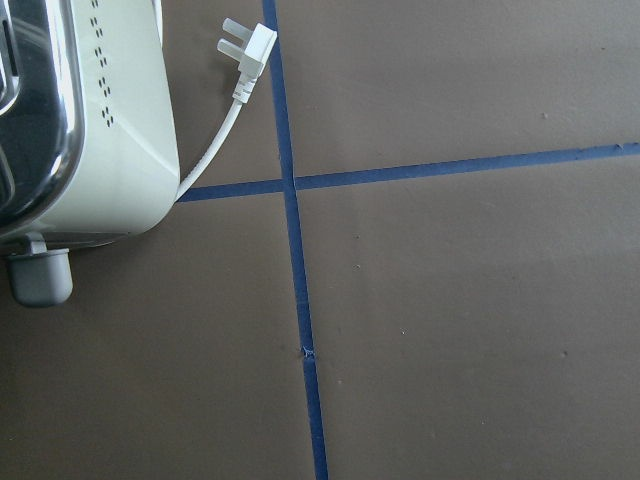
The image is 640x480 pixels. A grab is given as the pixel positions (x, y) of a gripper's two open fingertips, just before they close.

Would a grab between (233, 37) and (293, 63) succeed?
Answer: Yes

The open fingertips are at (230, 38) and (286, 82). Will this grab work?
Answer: Yes

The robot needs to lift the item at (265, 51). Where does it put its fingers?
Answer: [[224, 46], [290, 78]]

